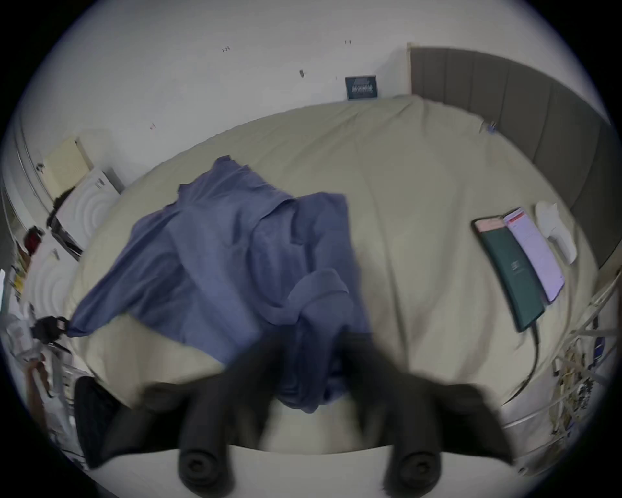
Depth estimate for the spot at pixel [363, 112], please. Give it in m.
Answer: 0.483
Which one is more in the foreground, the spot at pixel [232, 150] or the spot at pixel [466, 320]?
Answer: spot at pixel [466, 320]
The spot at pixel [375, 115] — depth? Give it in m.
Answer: 0.444
